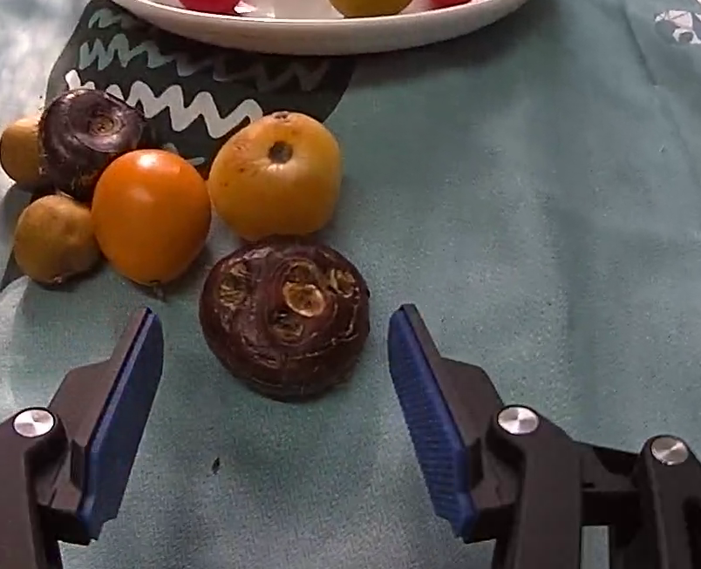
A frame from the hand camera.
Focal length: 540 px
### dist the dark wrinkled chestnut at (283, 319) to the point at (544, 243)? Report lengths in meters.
0.09 m

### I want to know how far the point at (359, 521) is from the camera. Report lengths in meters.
0.12 m

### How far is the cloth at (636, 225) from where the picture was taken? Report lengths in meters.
0.16 m

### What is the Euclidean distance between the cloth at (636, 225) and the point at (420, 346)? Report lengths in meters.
0.11 m

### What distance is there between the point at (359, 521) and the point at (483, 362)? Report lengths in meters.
0.05 m

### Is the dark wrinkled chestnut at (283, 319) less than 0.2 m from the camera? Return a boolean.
true

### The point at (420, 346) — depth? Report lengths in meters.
0.11 m

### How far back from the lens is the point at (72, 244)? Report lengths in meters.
0.14 m

